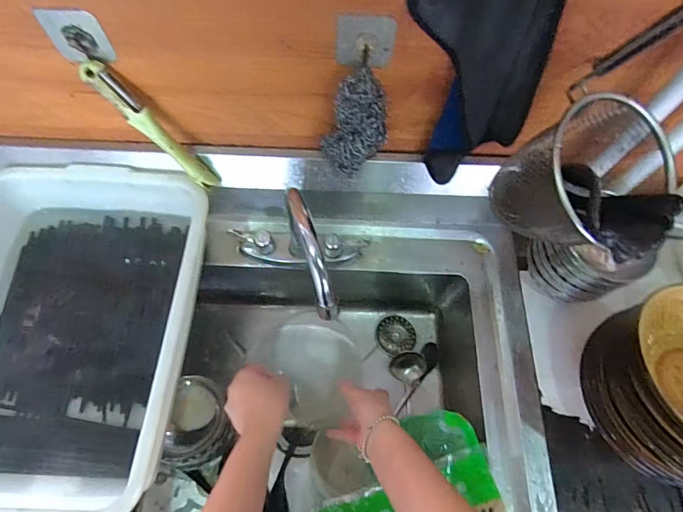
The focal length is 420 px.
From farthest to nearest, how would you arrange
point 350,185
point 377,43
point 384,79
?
point 350,185 > point 384,79 > point 377,43

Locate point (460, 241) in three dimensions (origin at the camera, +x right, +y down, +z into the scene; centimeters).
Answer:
(18.5, -2.2, 64.9)

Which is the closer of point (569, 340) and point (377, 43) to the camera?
point (377, 43)

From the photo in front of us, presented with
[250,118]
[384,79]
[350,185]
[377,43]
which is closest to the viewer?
[377,43]

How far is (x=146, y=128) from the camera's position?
1.588ft

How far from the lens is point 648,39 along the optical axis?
0.913ft

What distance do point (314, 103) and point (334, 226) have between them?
0.195m

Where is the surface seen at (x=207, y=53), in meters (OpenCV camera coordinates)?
(-0.141, -0.214, 0.441)

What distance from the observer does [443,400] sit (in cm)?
71.9

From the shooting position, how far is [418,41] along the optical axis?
0.439 meters

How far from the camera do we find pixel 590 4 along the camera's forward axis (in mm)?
387

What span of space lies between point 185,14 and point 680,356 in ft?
2.103

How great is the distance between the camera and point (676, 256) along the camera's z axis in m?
0.627

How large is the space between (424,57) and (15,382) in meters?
0.622

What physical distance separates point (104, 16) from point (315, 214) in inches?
13.48

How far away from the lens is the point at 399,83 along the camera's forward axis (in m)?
0.469

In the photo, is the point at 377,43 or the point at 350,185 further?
the point at 350,185

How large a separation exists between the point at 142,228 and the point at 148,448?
31.8 cm

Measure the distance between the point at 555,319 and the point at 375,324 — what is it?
0.302 m

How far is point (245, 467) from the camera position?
42.0cm

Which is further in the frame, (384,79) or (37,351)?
(37,351)

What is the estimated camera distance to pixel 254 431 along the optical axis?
1.468ft

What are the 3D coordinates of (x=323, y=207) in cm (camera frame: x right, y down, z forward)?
(-2.7, -7.3, 63.5)
